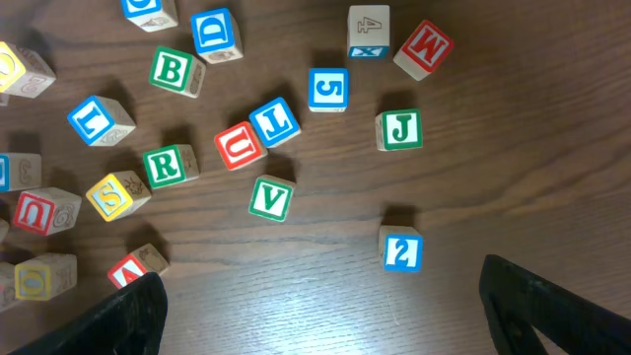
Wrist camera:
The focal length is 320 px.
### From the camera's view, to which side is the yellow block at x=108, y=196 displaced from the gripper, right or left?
left

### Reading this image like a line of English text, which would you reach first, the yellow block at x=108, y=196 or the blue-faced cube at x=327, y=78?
the yellow block

